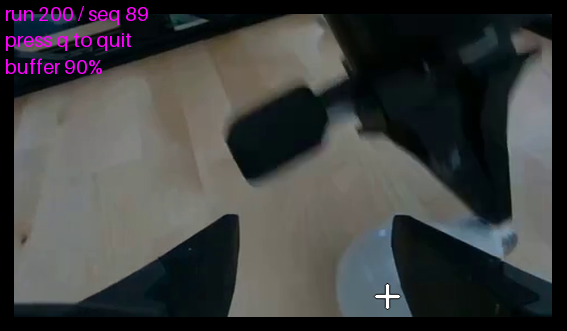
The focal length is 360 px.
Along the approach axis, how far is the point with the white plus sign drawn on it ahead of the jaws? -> 0.053 meters
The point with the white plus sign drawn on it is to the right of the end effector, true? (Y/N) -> Y
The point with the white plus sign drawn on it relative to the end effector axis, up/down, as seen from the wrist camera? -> 0.073 meters down
